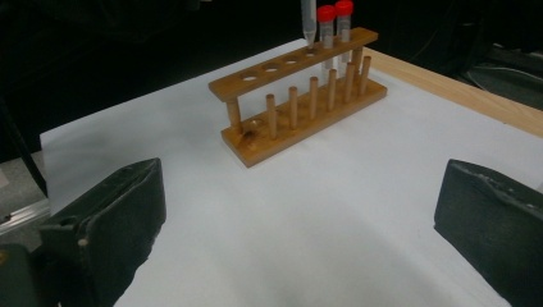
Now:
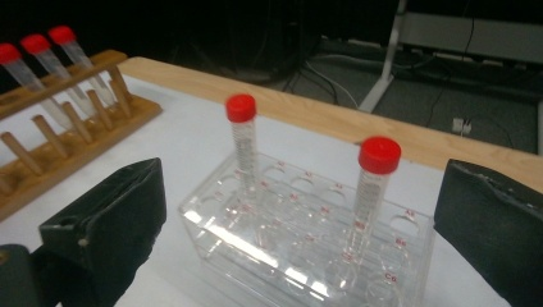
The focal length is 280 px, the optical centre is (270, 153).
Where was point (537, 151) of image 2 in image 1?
out of view
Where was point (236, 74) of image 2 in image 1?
hidden
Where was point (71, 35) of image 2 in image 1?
[350, 9]
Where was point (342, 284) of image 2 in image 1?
out of view
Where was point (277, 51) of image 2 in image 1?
[439, 53]
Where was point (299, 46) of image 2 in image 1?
[466, 51]
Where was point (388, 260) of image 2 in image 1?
out of view
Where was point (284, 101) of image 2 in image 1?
[522, 112]
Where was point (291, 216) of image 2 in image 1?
out of view
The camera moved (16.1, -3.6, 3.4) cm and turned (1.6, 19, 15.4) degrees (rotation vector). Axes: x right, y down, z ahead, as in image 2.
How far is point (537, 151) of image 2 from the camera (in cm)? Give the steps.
Same point in image 1: out of view, so can't triangulate
Depth by eye ~ 114.1 cm
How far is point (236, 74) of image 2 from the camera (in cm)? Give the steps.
Same point in image 1: hidden, so can't triangulate
Depth by eye ~ 162.2 cm
